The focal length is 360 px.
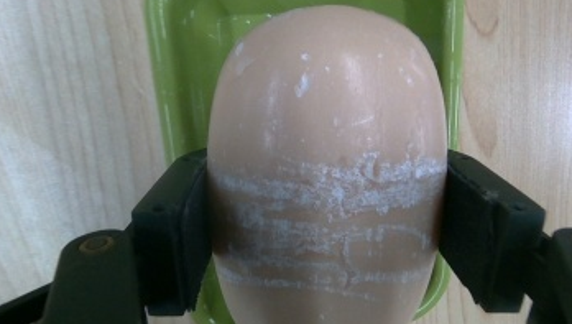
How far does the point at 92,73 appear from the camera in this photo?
0.13 meters

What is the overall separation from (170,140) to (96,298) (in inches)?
2.39

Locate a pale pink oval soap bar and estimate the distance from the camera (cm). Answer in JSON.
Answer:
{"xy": [324, 130], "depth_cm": 6.3}

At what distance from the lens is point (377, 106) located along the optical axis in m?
0.06

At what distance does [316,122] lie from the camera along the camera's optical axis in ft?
0.21

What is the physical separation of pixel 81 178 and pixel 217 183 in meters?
0.09

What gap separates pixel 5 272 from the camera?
14.3 cm

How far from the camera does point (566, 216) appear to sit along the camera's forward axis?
163 millimetres

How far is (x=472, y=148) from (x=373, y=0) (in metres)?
0.08

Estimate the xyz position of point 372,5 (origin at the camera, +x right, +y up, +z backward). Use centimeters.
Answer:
(2.8, 5.0, -11.4)

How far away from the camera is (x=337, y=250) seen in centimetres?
6.8

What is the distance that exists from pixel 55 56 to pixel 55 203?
0.178ft

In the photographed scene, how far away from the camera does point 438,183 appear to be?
0.236 feet

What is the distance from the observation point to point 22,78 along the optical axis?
129 millimetres

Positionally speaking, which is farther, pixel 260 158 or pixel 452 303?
pixel 452 303

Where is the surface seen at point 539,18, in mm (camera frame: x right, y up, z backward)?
(106, 60, -144)

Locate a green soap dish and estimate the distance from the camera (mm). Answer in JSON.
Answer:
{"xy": [176, 46], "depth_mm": 102}

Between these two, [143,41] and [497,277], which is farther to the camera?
[143,41]

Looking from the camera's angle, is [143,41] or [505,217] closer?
[505,217]
